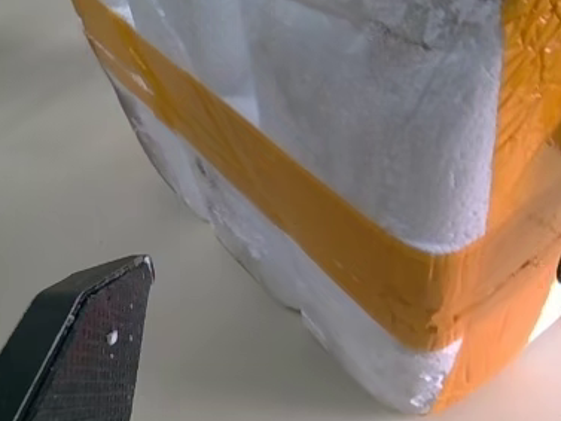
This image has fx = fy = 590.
Operator: Let me know the depth of the surface at (125, 390). No need to be exact.
Robot: 9 cm
Operator: Let me know the depth of the surface at (70, 393). No need to be exact.
Robot: 7 cm
Operator: Let me know the depth of the surface at (128, 268). No need to be exact.
Robot: 9 cm
Operator: Let me know the depth of the surface at (453, 394). No need to be exact.
Robot: 22 cm
Operator: Let me know the depth of the surface at (31, 354). No need to be exact.
Robot: 7 cm
